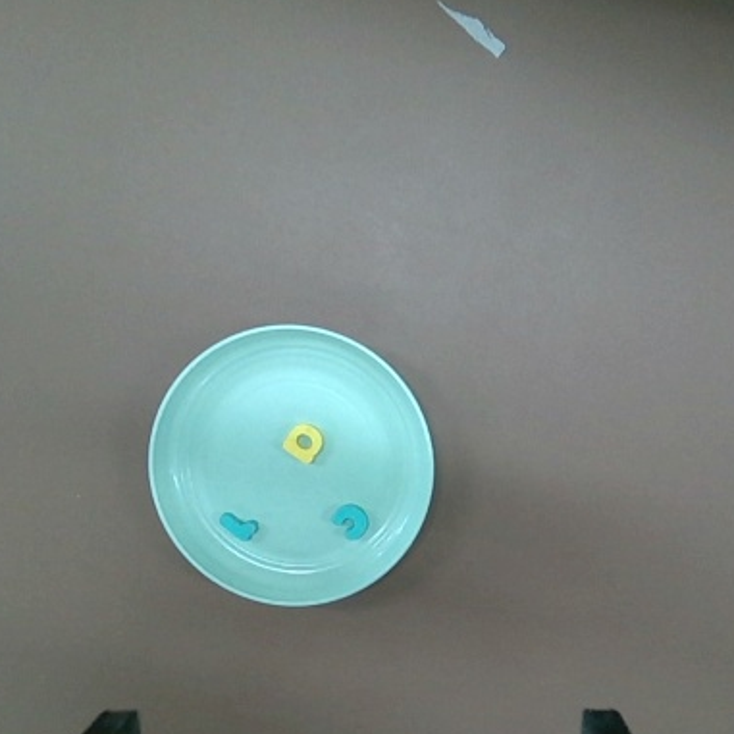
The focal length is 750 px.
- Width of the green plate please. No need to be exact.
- 195 millimetres
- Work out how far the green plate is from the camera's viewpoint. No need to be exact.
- 531 millimetres
